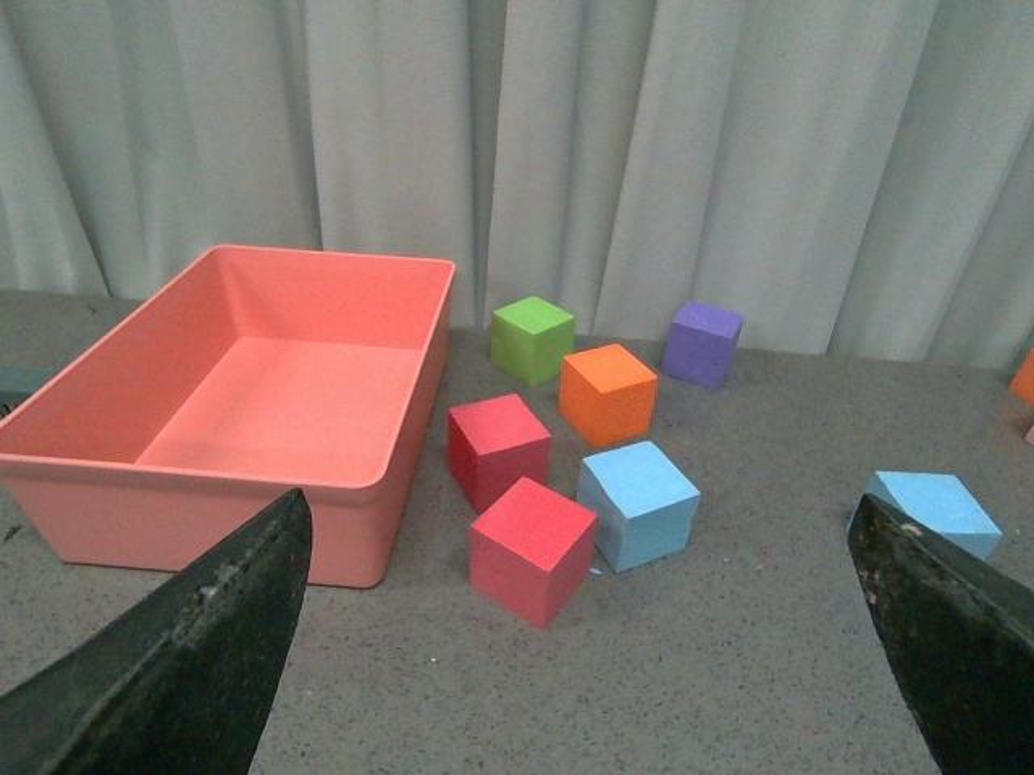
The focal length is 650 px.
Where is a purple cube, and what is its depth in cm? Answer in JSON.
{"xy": [705, 331], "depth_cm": 63.2}
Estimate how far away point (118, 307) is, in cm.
74.3
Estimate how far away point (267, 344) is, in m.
0.680
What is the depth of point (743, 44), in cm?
57.5
